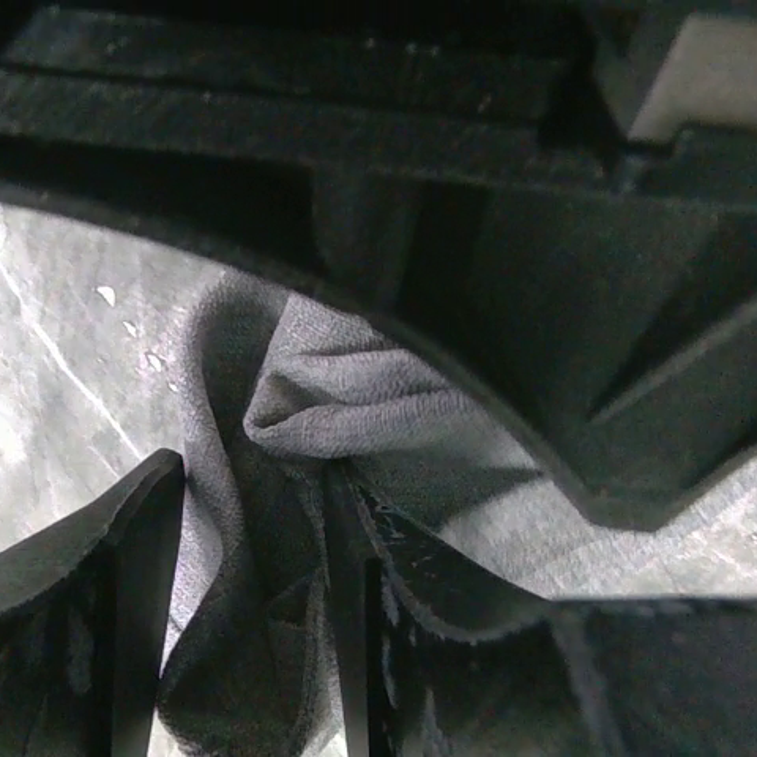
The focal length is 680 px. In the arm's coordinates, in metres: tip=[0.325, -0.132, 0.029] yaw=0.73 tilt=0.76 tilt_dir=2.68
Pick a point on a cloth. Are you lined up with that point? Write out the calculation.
Cloth: pixel (306, 393)
Going straight down, the gripper lands at: (251, 462)
Gap right in the picture ≈ 0.014 m
Gap up in the picture ≈ 0.017 m
Picture right, in the arm's axes = (cos(yaw), sin(yaw)) = (cos(0.73), sin(0.73)) = (0.745, 0.667)
Picture up, in the arm's axes = (-sin(yaw), cos(yaw)) = (-0.667, 0.745)
Move = gap right * picture right + gap up * picture up = 0.014 * (0.745, 0.667) + 0.017 * (-0.667, 0.745) = (-0.001, 0.022) m
Goal = tip + move = (0.325, -0.132) + (-0.001, 0.022) = (0.324, -0.110) m
Length of the move = sqrt((-0.001)^2 + 0.022^2) = 0.022 m
Lined up (within 0.02 m)? 0.022 >= 0.02, so no
